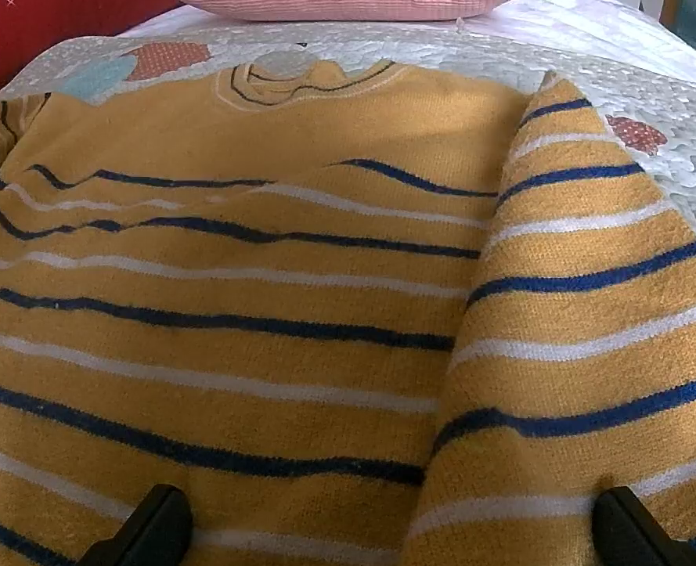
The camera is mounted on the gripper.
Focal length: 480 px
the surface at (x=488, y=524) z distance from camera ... 8.2 centimetres
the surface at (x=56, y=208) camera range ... 21.1 centimetres
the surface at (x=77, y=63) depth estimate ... 43.7 centimetres
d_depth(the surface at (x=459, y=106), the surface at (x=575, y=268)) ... 11.4 centimetres
